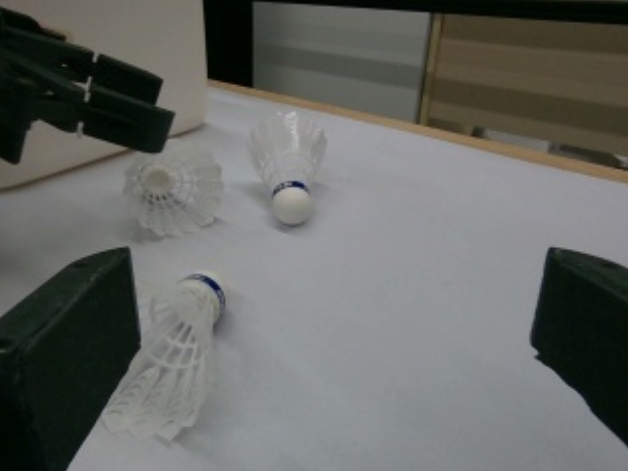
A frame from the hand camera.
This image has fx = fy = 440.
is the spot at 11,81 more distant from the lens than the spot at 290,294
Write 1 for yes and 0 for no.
0
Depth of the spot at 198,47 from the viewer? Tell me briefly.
The depth at the spot at 198,47 is 16.6 inches.
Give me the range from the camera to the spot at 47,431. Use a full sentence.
Measured from the camera, the spot at 47,431 is 2.4 inches away.
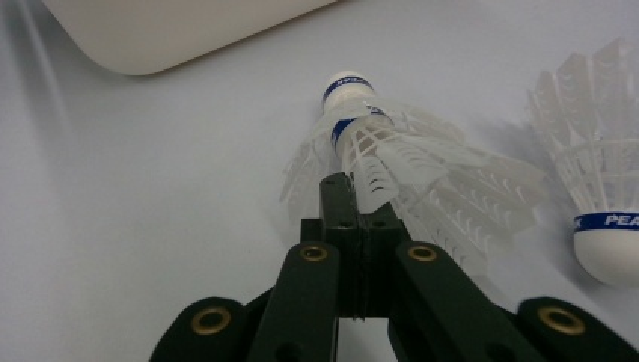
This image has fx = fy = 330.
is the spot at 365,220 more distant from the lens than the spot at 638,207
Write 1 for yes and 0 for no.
0
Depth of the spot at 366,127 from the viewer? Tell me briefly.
The depth at the spot at 366,127 is 4.5 inches.
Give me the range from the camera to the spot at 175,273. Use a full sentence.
Measured from the camera, the spot at 175,273 is 5.0 inches away.
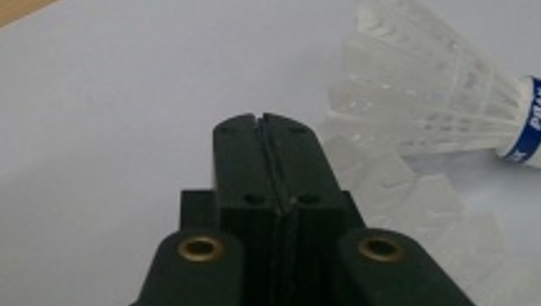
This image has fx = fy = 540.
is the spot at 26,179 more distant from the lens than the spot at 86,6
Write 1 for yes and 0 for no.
0
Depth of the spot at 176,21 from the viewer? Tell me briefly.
The depth at the spot at 176,21 is 10.6 inches.
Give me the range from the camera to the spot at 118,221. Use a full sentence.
Measured from the camera, the spot at 118,221 is 7.6 inches away.
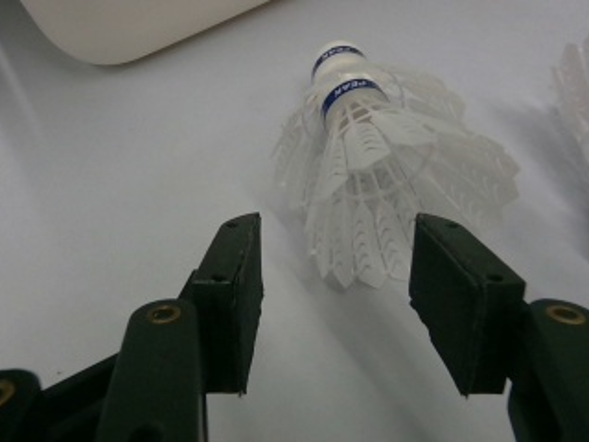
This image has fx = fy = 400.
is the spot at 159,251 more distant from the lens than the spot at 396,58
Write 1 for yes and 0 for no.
0
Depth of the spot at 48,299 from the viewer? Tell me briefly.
The depth at the spot at 48,299 is 5.6 inches.
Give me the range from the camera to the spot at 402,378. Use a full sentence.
Measured from the camera, the spot at 402,378 is 4.9 inches away.
